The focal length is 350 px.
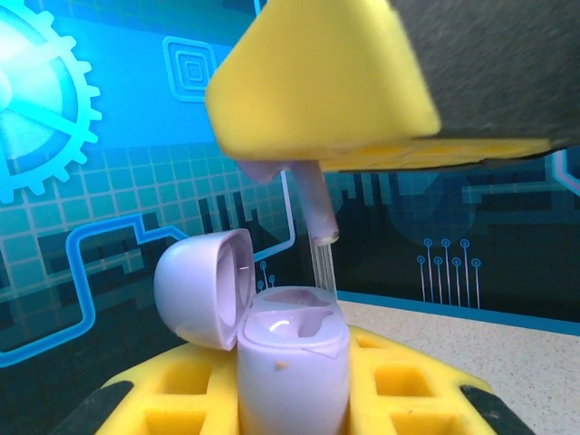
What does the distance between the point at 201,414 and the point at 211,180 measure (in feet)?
2.152

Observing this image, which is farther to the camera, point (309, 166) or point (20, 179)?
point (20, 179)

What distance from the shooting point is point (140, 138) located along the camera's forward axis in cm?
58.2

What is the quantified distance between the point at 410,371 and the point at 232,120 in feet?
0.192

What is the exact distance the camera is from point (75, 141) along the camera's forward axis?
509 millimetres

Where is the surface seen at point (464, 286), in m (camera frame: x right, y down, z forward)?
(0.356, 0.143, 0.716)

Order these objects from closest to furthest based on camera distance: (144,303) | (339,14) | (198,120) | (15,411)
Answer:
(339,14), (15,411), (144,303), (198,120)

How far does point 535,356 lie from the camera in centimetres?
51.9

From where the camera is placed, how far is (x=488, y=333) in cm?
60.0

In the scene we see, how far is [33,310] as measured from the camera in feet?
1.516

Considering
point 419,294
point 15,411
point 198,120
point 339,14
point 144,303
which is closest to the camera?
point 339,14

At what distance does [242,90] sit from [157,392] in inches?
2.18

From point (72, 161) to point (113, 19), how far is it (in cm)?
24.1

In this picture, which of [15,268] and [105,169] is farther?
[105,169]

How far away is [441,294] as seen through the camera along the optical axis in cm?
75.0

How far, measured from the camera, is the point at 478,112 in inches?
1.90

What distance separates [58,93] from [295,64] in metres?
0.568

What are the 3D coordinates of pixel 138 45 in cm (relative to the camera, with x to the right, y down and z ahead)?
(-25.3, -28.5, 58.3)

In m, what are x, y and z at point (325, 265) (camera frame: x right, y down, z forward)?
(0.092, 0.124, 0.909)

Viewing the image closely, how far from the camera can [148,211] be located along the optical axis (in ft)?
1.932

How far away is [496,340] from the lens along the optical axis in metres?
0.573

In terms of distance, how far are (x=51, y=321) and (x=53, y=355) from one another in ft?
0.155

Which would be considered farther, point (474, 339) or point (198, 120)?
point (198, 120)
